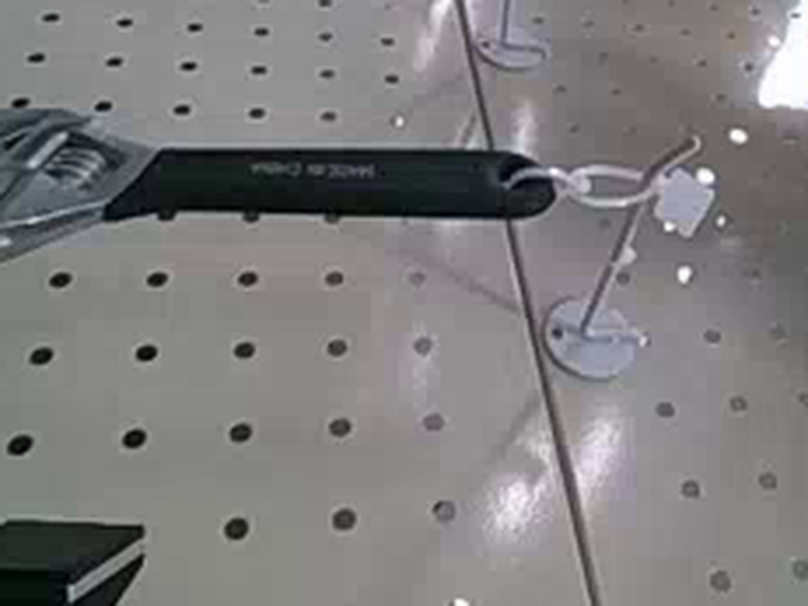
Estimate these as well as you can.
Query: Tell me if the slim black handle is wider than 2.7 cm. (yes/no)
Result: no
